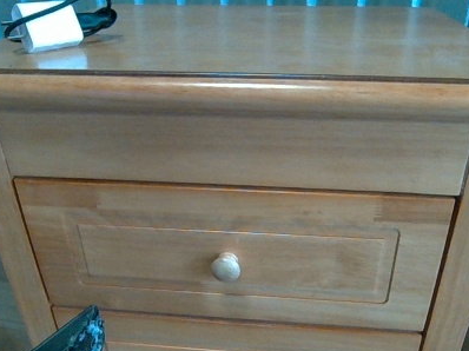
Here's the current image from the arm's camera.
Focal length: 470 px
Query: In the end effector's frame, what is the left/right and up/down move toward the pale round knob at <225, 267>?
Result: Left by 2.8 cm and down by 17.4 cm.
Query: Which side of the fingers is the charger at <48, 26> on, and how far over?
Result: Left by 17.5 cm.
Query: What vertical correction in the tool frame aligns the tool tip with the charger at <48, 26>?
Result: Up by 0.9 cm.
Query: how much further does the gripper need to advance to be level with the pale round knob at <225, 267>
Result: Around 25.0 cm.
